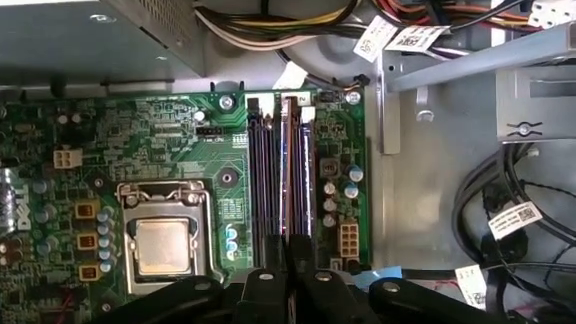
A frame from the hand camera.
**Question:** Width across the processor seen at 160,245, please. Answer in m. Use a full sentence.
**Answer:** Edge to edge, the processor seen at 160,245 spans 0.032 meters.

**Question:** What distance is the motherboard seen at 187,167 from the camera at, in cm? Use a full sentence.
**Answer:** The estimated depth of the motherboard seen at 187,167 from the camera is 22.8 centimeters.

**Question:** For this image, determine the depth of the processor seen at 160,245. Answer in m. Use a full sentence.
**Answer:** From the lens, the processor seen at 160,245 is about 0.226 meters away.

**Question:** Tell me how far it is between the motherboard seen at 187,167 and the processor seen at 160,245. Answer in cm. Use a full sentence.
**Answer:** The vector from the motherboard seen at 187,167 to the processor seen at 160,245 has a length of 4.7 centimeters.

